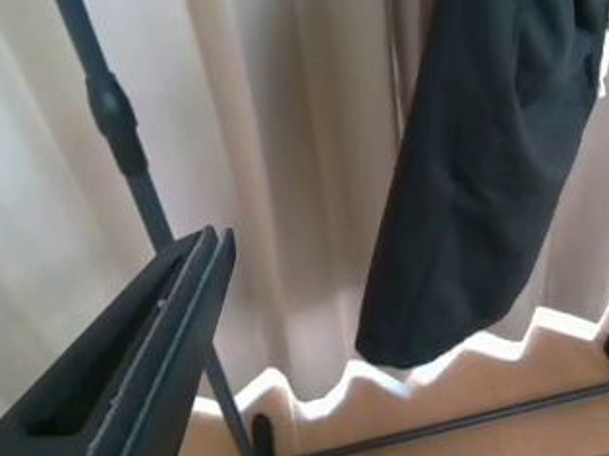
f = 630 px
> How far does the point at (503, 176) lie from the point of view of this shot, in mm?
Approximately 491 millimeters
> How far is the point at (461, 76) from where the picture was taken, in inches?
Approximately 16.8 inches
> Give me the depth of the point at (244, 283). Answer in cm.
Approximately 112.2 centimeters
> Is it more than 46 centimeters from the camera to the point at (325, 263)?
Yep
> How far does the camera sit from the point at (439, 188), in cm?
Approximately 48.1 centimeters
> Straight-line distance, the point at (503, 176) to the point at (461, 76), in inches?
Approximately 4.1 inches
